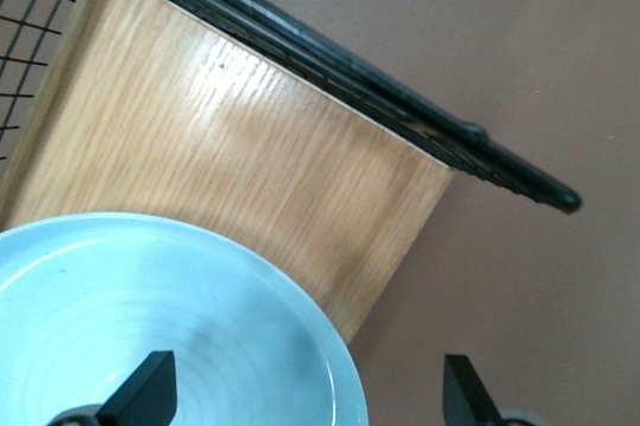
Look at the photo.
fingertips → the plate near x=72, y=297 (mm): 97
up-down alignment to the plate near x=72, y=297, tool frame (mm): up: 20
